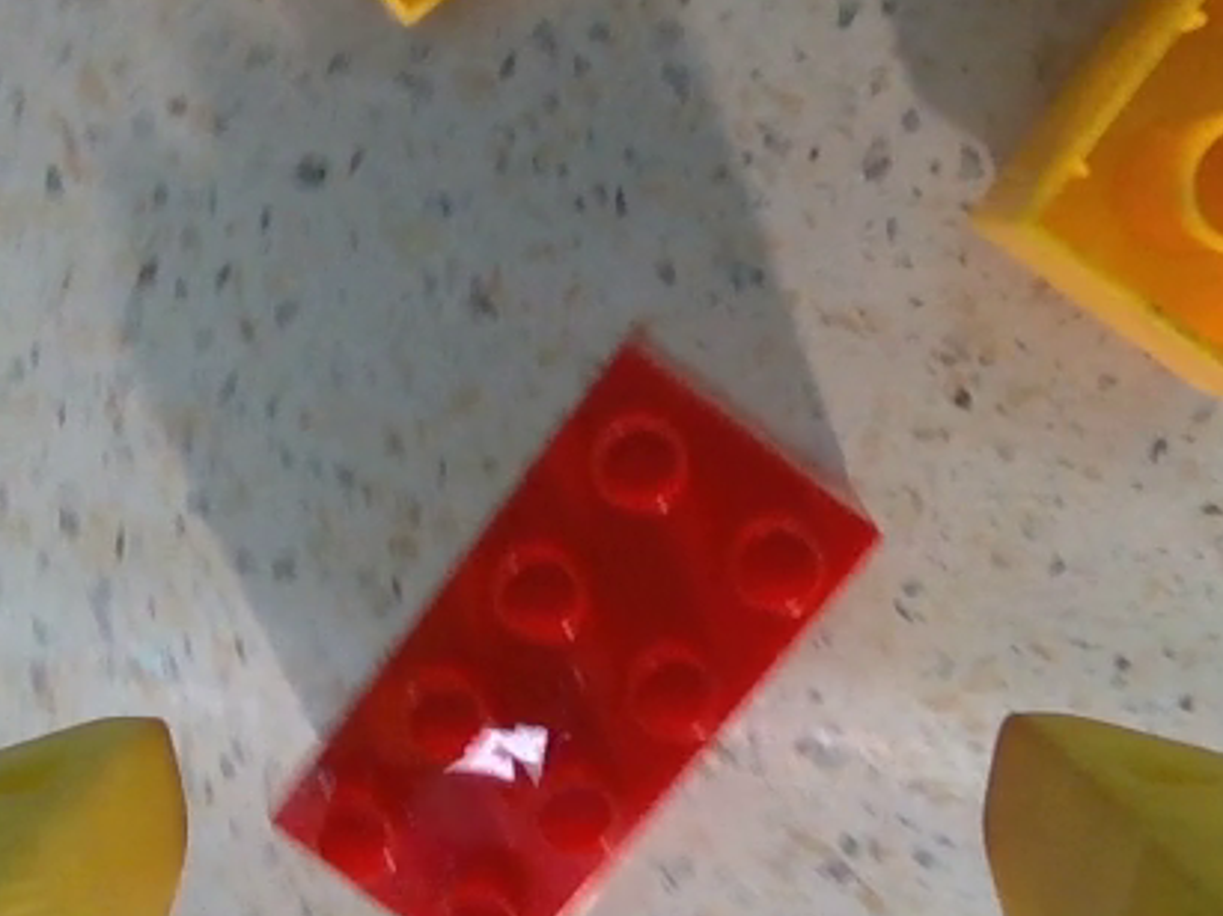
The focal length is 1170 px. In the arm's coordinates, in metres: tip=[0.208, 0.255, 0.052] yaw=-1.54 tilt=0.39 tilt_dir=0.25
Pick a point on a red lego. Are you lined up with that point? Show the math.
Red lego: pixel (578, 652)
Where the gripper would land: (602, 684)
Gap right in the picture: about -0.002 m
Gap up in the picture: about 0.003 m
Picture right, in the arm's axes = (cos(yaw), sin(yaw)) = (cos(-1.54), sin(-1.54)) = (0.031, -1.000)
Picture up, in the arm's axes = (-sin(yaw), cos(yaw)) = (1.000, 0.031)
Move = gap right * picture right + gap up * picture up = -0.002 * (0.031, -1.000) + 0.003 * (1.000, 0.031) = (0.003, 0.002) m
Goal = tip + move = (0.208, 0.255) + (0.003, 0.002) = (0.211, 0.257) m
Distance to move = sqrt(0.003^2 + 0.002^2) = 0.004 m
Lined up (within 0.02 m)? 0.004 < 0.02, so yes
